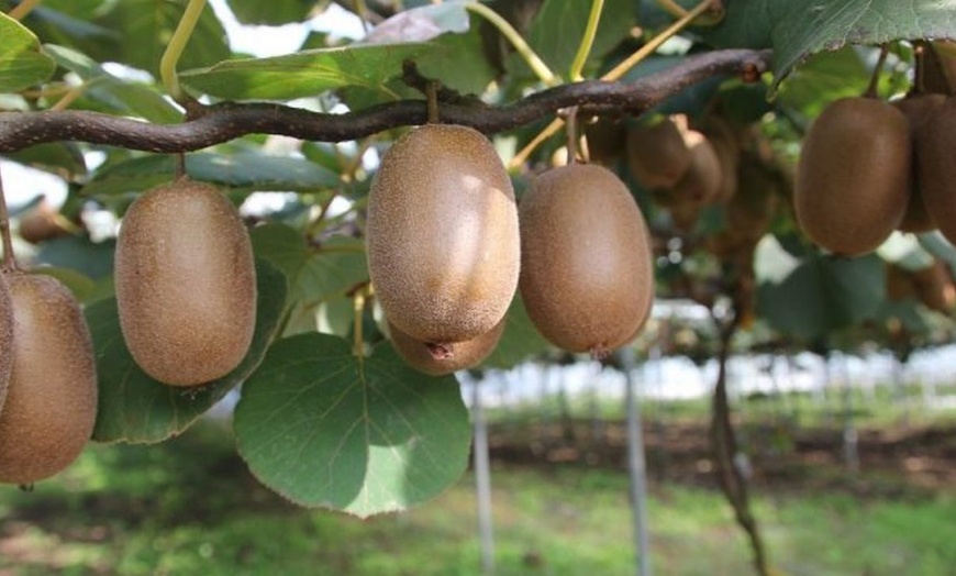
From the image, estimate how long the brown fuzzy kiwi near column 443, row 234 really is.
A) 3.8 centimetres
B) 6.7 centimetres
B

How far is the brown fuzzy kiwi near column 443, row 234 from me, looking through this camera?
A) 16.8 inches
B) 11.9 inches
A

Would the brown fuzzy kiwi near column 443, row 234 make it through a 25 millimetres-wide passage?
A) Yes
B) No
B

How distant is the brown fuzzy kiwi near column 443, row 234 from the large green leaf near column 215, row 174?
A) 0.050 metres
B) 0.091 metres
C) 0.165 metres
C

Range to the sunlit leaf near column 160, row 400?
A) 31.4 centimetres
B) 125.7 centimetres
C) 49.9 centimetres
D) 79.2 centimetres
C

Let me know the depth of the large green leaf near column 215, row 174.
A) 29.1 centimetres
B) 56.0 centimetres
B

